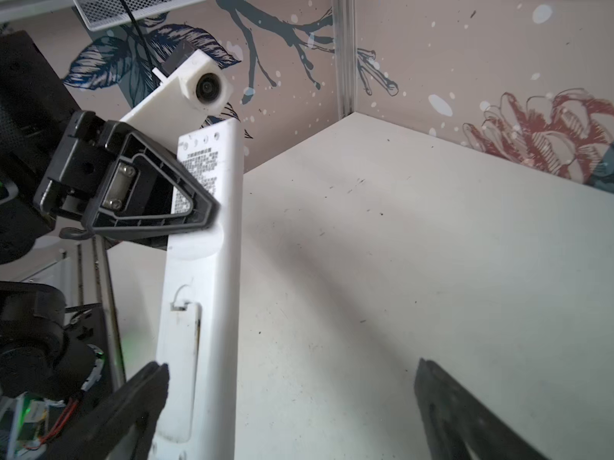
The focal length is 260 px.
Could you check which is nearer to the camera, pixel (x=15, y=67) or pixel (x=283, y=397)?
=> pixel (x=15, y=67)
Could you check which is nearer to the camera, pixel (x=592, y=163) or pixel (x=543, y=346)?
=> pixel (x=543, y=346)
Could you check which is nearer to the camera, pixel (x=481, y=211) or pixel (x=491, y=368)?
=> pixel (x=491, y=368)
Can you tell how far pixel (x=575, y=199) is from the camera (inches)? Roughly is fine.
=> 17
